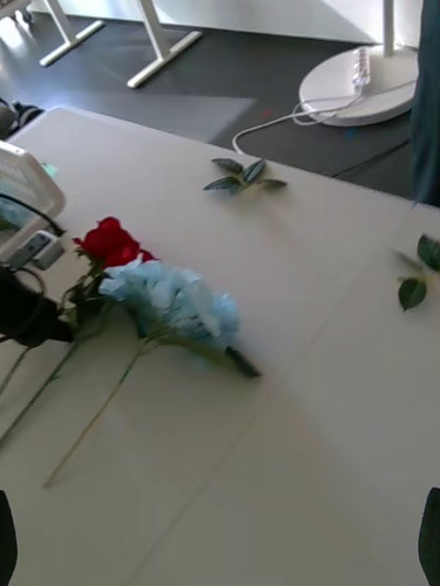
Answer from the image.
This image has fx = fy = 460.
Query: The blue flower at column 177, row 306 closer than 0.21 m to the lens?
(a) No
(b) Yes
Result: (a) No
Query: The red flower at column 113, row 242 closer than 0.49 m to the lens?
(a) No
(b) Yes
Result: (a) No
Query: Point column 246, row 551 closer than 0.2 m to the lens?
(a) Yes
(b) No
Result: (b) No
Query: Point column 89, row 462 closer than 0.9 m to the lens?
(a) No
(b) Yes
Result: (b) Yes
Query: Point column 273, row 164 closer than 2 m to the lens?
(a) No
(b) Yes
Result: (b) Yes
